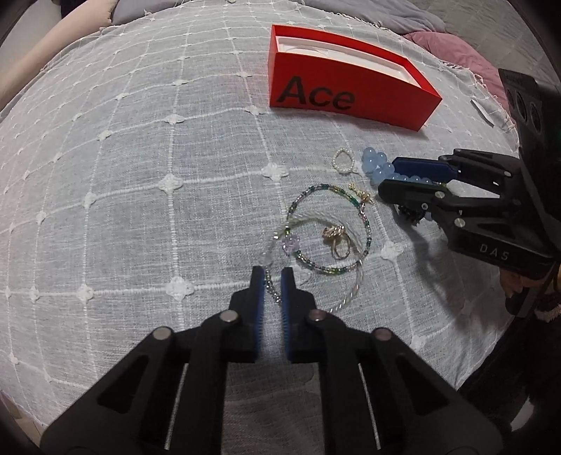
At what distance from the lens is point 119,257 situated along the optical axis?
112 millimetres

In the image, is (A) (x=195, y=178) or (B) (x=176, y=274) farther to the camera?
(A) (x=195, y=178)

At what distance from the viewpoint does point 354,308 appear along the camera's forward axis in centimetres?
11.4

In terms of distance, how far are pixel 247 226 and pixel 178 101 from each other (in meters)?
0.145

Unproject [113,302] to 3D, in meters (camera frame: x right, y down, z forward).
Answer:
(-0.098, 0.051, 0.101)

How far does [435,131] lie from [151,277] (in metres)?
0.338

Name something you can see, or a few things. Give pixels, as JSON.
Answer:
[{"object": "thin green-bead bracelet", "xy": [366, 223]}, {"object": "tiny pearl ring", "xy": [343, 164]}, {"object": "clear beaded bracelet", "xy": [267, 254]}]

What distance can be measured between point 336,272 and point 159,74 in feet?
0.932

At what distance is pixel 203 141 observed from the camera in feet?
0.500

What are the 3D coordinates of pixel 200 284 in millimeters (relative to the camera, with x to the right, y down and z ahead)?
(-40, 36, 114)

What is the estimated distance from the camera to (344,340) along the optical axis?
59mm

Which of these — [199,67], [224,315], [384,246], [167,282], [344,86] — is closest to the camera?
[224,315]

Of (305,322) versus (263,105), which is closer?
(305,322)

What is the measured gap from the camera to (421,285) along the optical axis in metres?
0.123

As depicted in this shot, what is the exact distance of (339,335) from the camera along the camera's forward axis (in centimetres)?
6.2

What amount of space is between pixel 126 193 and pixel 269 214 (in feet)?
0.338

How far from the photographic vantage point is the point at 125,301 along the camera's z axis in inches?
4.04

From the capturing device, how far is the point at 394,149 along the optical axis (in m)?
0.174
